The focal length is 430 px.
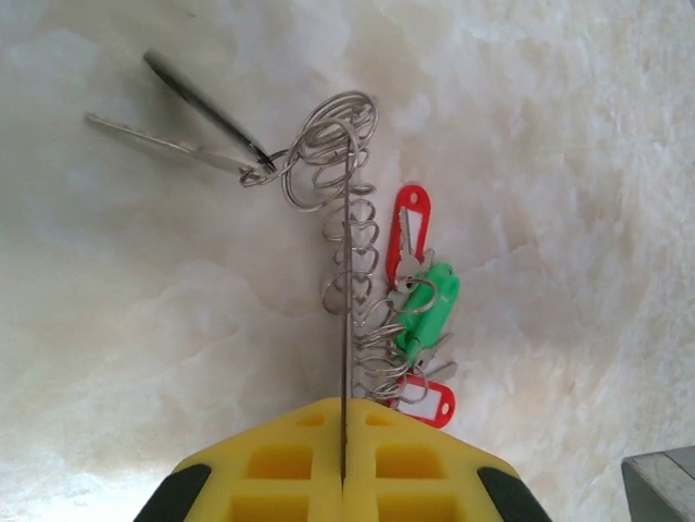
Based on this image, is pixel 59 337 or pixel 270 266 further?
pixel 270 266

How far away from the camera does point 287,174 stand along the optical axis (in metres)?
0.159

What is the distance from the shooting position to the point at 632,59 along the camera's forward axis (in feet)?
1.039

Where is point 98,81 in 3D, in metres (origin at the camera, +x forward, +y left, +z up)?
(0.120, 0.069, 0.052)

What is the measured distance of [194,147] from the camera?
0.138 m

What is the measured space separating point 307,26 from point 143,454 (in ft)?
0.526

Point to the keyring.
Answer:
(430,307)

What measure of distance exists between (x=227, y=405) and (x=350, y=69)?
0.137m

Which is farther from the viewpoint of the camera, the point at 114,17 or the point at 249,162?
the point at 249,162

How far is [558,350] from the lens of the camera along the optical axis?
0.981 feet

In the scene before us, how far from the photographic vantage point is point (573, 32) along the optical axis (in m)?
0.264

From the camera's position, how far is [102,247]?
0.126 m

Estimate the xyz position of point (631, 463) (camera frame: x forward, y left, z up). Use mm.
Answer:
(109, -75, -51)

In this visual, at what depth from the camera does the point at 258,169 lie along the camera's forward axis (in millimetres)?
152

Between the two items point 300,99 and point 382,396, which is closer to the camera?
point 300,99

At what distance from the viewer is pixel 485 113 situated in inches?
8.76

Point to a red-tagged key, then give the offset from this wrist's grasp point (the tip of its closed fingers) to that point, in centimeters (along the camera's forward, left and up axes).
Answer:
(429, 405), offset (12.3, -4.5, -3.7)

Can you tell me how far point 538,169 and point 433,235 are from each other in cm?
9.8

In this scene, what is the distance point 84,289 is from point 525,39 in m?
0.248
